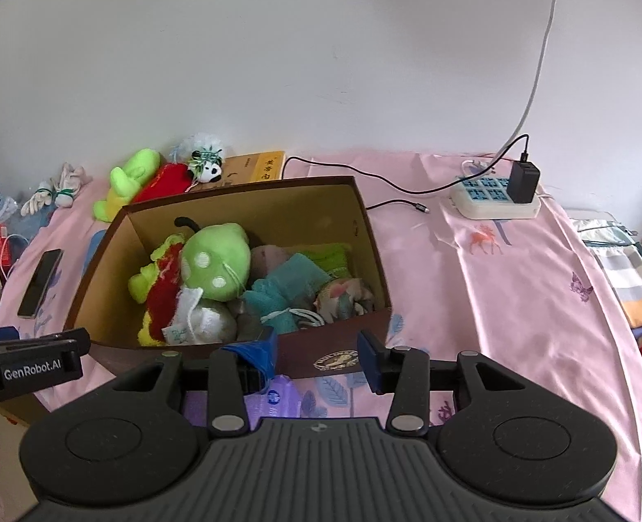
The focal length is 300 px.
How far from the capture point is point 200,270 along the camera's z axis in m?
0.279

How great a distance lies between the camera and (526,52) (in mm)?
426

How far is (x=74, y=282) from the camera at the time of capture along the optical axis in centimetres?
41.8

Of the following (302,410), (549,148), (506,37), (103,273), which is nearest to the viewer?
(302,410)

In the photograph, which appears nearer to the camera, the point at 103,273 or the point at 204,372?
the point at 204,372

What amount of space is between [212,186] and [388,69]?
416 mm

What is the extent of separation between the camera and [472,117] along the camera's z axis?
55.9 centimetres

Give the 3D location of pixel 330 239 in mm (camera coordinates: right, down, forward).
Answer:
(14, -30, 437)

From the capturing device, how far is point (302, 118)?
581 millimetres

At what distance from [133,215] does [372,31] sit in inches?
20.28

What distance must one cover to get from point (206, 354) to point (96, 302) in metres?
0.199

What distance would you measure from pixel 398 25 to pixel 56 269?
82.2 centimetres

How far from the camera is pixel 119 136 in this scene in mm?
573

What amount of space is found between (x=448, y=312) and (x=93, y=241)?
59.5cm

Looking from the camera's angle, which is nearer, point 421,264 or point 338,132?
point 421,264

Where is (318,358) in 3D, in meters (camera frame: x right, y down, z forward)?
(-0.002, 0.085, 0.260)

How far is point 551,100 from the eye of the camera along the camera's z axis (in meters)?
0.492

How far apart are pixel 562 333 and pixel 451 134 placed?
0.476 m

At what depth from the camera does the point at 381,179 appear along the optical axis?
0.561 metres

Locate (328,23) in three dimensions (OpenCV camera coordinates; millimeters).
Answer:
(15, -434, 436)

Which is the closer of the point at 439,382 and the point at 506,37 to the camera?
the point at 439,382

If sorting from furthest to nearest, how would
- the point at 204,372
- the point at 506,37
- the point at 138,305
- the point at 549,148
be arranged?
the point at 549,148 → the point at 506,37 → the point at 138,305 → the point at 204,372

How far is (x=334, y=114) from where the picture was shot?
57.4 cm
